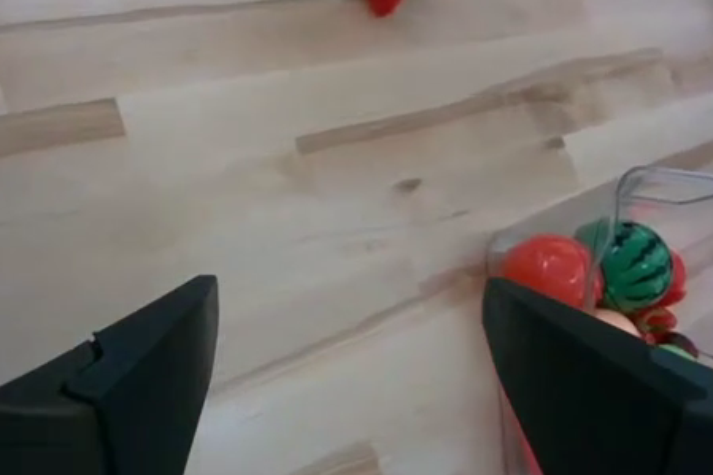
To bring the tool in line with the small watermelon seen at (639, 256), nudge it right.
Ignoring sideways offset, the small watermelon seen at (639, 256) is ahead of the fingertips along the tool axis by 7.7 inches.
